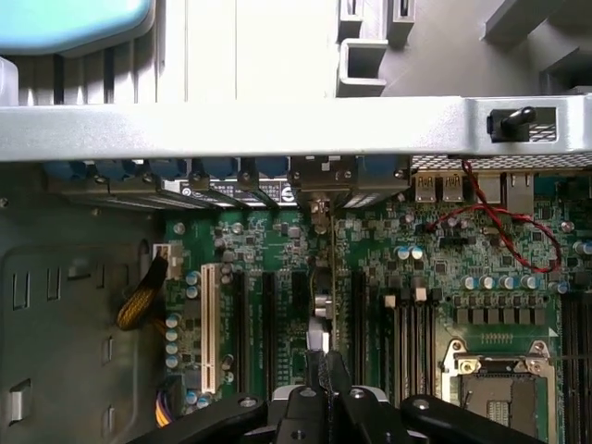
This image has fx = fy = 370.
Operator: How far is pixel (211, 108) from where the picture was taken? Roughly is fine.
Robot: 11 centimeters
Operator: Does pixel (265, 279) appear deeper in the image than pixel (519, 109)?
Robot: yep
Operator: Work out how far pixel (87, 213) is from the camera's viewpoint. Roughly is fine.
Robot: 18 centimeters
Operator: Going by depth from the camera, is pixel (482, 216) the nearer one relative to pixel (139, 168)?
Robot: nope
Operator: In this photo, does pixel (408, 388) lie less than 13 centimeters from the point the shot was taken from?
Robot: nope
Operator: I'm wondering how far pixel (519, 109) is from pixel (482, 216). Roughly is fine.
Robot: 16 centimeters
